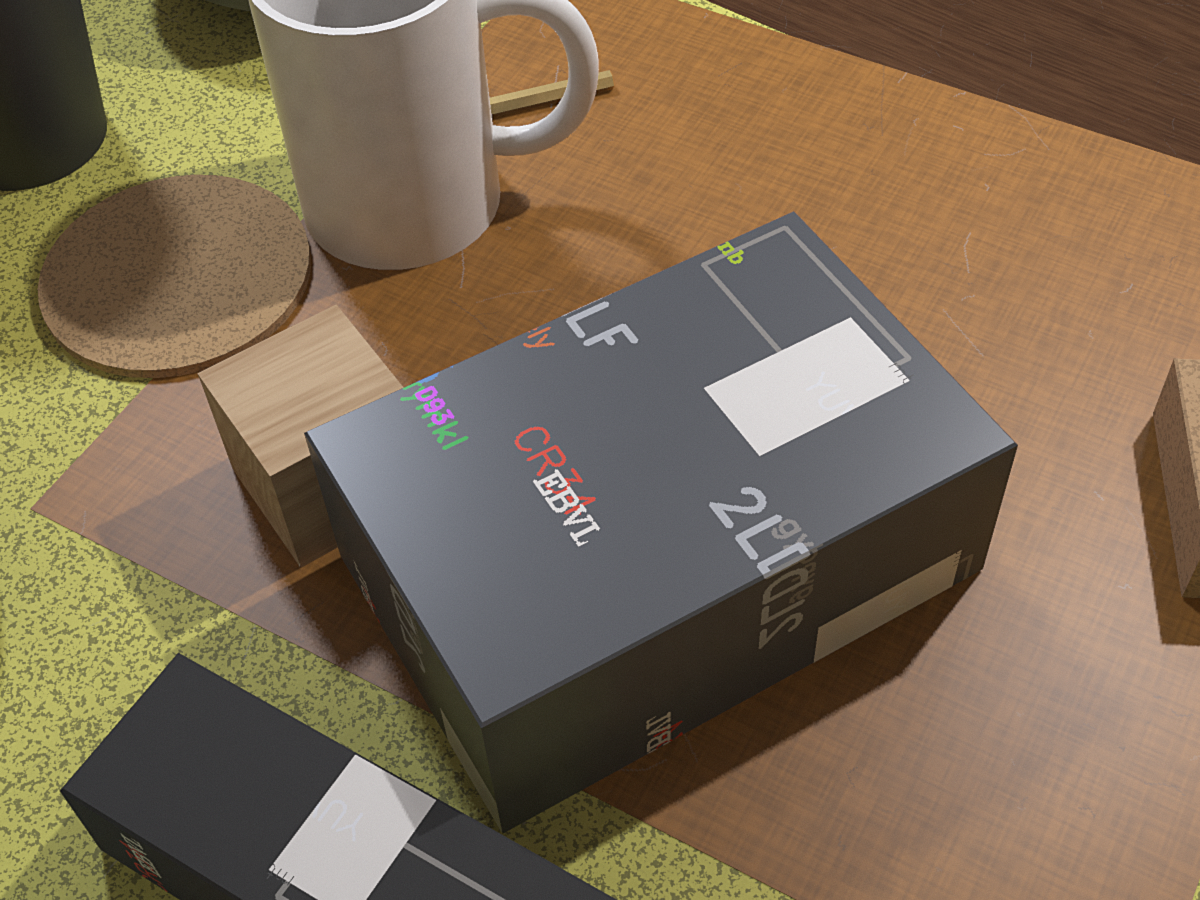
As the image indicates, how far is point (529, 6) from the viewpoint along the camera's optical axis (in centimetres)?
49.3

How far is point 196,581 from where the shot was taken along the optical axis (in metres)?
0.464

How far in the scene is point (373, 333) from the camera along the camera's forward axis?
1.710ft

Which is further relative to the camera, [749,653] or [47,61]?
[47,61]

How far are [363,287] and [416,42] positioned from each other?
0.313 ft

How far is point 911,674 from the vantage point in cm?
43.7

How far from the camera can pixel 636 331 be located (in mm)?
437

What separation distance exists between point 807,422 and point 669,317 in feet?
0.170

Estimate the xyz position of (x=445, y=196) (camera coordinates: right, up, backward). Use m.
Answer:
(-0.051, 0.083, -0.521)

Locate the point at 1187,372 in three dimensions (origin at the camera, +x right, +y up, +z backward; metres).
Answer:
(0.171, 0.023, -0.464)

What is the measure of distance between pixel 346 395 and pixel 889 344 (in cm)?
15.1

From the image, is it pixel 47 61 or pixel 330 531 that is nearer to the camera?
pixel 330 531

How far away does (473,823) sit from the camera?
37.6 centimetres

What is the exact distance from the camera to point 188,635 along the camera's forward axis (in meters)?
0.454

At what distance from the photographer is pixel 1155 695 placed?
431 millimetres

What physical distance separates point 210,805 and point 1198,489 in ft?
0.903

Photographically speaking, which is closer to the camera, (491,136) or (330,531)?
(330,531)
